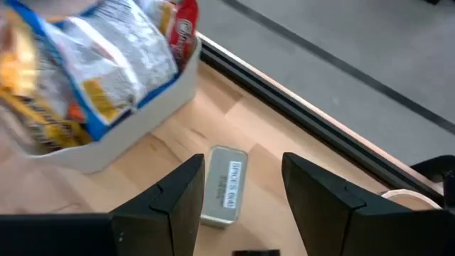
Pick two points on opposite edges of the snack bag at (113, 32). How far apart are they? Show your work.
True span ≈ 8.8 cm
Edge pixels: (61, 65), (144, 14)
Span in the image = √((144 − 61)² + (65 − 14)²) = 97 px
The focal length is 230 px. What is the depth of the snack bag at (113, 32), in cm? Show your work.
Distance from the camera = focal length × true span ÷ span in the image = 230 × 8.8 ÷ 97 = 20.9 cm
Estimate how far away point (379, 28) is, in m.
1.717
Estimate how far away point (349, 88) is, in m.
1.438
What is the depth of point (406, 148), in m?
1.268
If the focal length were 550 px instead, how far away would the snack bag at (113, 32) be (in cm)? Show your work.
Distance from the camera = focal length × true span ÷ span in the image = 550 × 8.8 ÷ 97 = 49.9 cm
